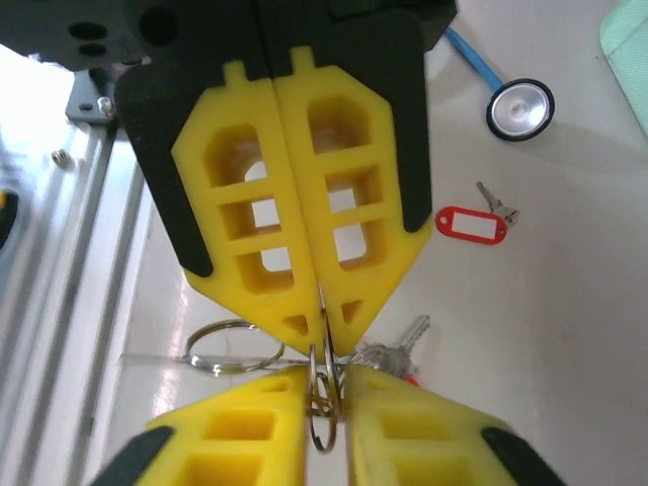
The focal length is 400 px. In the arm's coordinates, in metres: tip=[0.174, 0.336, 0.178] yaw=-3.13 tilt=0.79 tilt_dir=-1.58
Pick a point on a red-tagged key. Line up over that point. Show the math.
Red-tagged key: at (462, 223)
Where the gripper would land: (327, 385)
Offset right in the image ≈ 0.099 m
Offset up in the image ≈ 0.105 m
Image right, in the arm's axes = (cos(yaw), sin(yaw)) = (cos(-3.13), sin(-3.13)) = (-1.000, -0.012)
Image up, in the arm's axes = (-sin(yaw), cos(yaw)) = (0.012, -1.000)
Move = offset right × image right + offset up × image up = 0.099 × (-1.000, -0.012) + 0.105 × (0.012, -1.000) = (-0.098, -0.106) m
New position = tip + move = (0.174, 0.336) + (-0.098, -0.106) = (0.076, 0.230) m
Distance to move = √((-0.098)² + (-0.106)²) = 0.144 m
Lined up already (within 0.02 m)? 0.144 ≥ 0.02, so no
